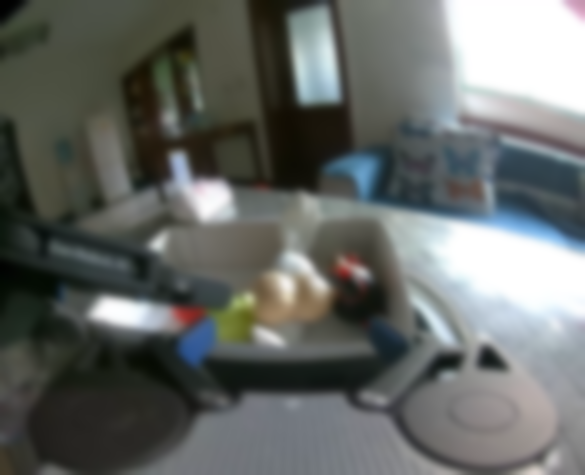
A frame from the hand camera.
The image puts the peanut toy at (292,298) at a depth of 0.22 metres.
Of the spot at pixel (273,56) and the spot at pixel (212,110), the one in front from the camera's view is the spot at pixel (273,56).
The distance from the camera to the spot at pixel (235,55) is 2.06 metres.
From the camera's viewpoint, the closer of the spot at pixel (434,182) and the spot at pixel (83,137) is the spot at pixel (434,182).
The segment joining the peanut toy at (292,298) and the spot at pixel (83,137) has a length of 4.57 metres.
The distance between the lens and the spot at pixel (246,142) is 2.49 metres.
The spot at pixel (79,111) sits 2.76 metres from the camera.
